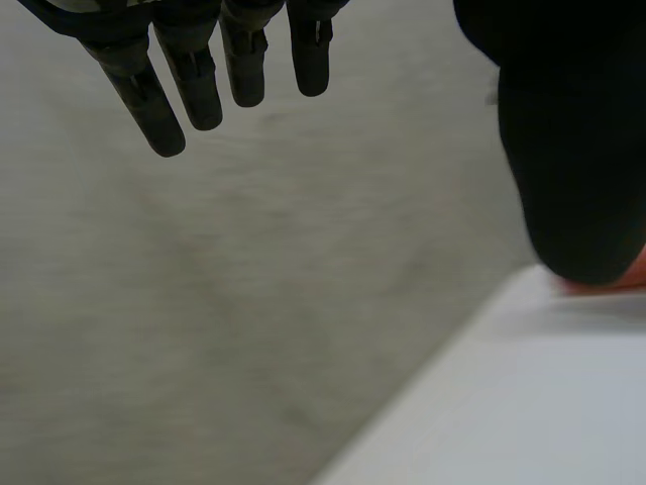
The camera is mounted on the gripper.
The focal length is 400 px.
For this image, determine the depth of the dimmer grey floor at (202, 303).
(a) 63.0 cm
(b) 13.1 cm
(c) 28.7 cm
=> a
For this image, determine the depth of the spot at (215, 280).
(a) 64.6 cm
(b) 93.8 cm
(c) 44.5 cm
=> a
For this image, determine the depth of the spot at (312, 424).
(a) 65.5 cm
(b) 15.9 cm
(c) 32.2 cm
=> a
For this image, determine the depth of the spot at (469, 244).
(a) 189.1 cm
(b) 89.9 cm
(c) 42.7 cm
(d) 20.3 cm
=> b
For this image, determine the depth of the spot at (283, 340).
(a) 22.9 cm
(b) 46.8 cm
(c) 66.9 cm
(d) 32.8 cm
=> c
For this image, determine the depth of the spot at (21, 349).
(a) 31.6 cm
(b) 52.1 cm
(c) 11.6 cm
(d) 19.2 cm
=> b
